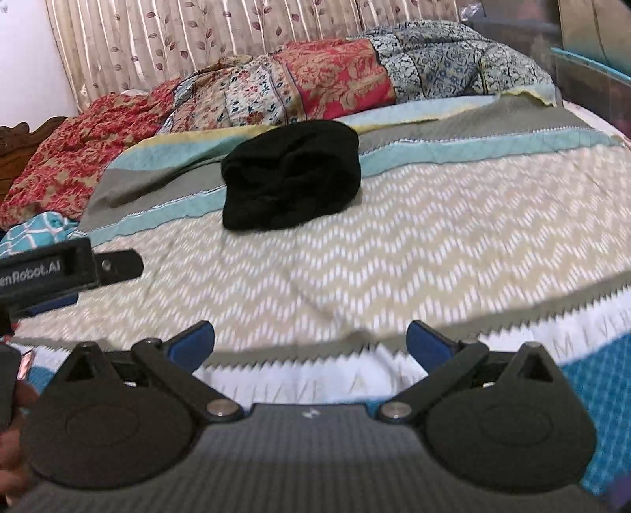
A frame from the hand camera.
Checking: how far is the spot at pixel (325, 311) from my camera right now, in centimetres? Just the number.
27.7
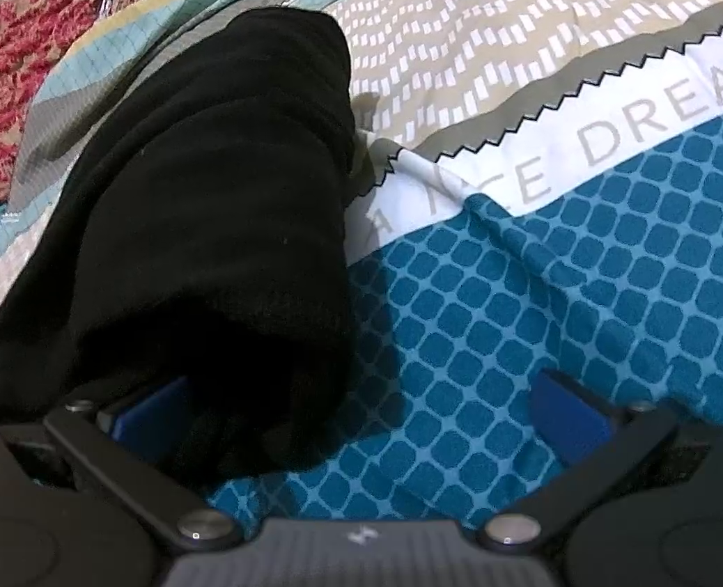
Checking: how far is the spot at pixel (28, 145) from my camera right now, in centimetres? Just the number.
74.0
